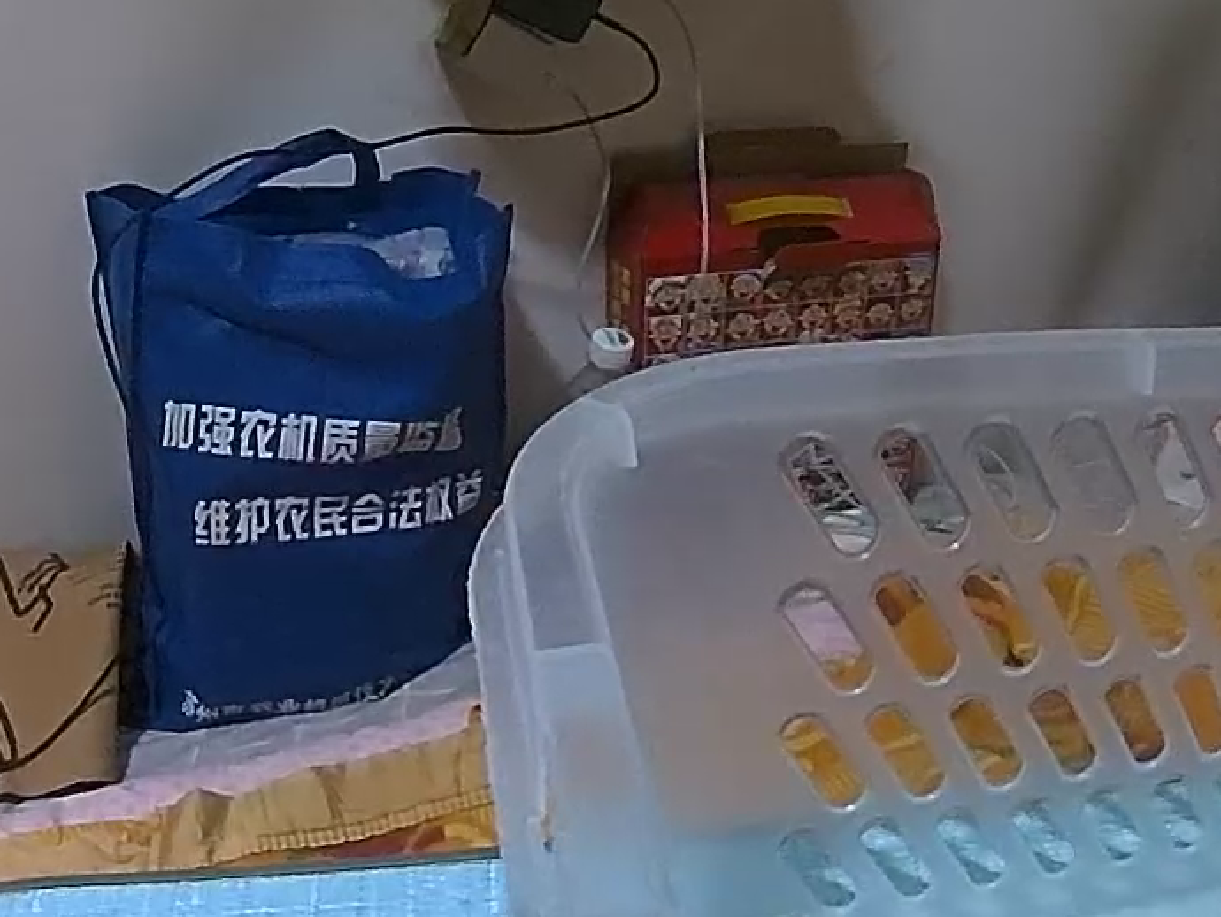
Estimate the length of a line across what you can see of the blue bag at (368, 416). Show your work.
Real size ≈ 24.1 cm
Edge pixels: (128, 444), (503, 401)
Size in pixels = sqrt((503 - 128)^2 + (444 - 401)^2) = 377 px
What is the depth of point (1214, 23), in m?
1.041
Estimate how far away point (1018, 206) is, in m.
1.071
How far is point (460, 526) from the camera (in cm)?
85.6
